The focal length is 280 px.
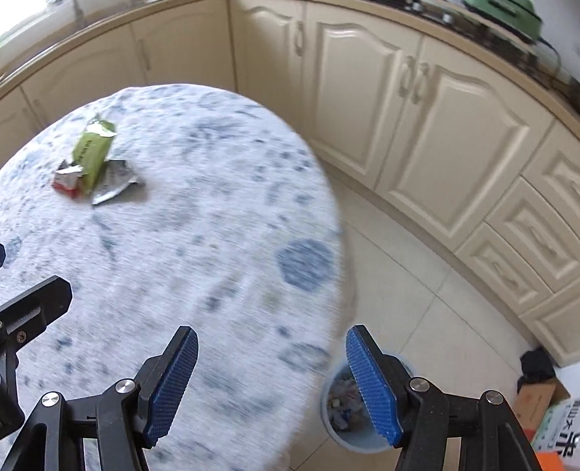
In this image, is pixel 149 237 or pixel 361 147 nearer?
pixel 149 237

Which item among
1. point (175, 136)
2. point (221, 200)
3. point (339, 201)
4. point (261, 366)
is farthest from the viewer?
point (339, 201)

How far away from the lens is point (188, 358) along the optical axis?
0.093 m

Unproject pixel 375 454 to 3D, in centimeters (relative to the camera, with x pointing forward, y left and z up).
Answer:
(61.9, -28.0, -65.4)

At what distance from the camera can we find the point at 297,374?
14.9cm

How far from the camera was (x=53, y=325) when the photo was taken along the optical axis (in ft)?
0.492

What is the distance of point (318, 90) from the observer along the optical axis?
92.2cm

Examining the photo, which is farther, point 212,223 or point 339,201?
point 339,201

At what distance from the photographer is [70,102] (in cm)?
63.4

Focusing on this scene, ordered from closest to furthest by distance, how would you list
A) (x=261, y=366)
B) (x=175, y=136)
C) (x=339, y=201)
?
(x=261, y=366)
(x=175, y=136)
(x=339, y=201)

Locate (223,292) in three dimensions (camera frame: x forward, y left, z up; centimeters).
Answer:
(17.6, 4.4, -3.8)

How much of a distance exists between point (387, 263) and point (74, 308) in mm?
986

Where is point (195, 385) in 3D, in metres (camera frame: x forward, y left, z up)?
(0.141, 0.056, -0.089)

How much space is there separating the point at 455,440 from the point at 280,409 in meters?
0.962

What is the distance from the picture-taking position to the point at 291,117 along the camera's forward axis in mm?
1116

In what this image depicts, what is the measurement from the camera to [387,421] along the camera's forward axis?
0.063m

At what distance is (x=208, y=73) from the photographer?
102.5cm

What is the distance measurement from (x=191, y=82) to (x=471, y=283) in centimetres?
141.9

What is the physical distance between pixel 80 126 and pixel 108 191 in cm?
19.8

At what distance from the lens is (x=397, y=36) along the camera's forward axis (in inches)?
22.98

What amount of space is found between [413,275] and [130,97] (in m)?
1.011

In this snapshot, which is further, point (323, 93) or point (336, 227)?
point (323, 93)
